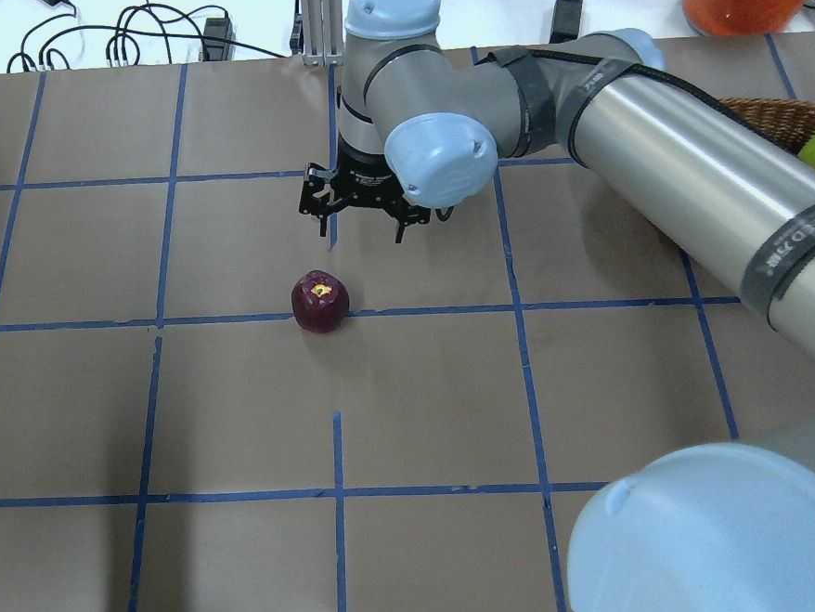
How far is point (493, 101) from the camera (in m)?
0.48
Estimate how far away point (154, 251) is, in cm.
94.1
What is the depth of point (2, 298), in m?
0.93
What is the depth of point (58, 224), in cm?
97.5
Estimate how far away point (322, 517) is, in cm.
77.4
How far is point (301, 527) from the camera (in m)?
0.77
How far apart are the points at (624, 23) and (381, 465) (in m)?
0.94
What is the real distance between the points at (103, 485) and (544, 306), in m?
0.61
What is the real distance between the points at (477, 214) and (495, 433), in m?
0.33
